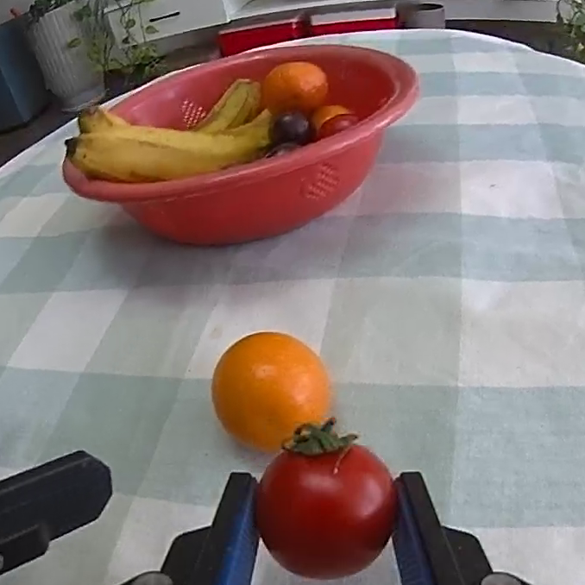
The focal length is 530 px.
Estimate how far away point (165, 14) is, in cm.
169.9
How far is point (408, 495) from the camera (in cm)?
10.7
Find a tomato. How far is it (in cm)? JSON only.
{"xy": [325, 511], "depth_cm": 10.3}
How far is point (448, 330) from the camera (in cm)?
19.9
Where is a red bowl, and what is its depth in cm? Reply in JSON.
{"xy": [321, 185], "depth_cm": 23.2}
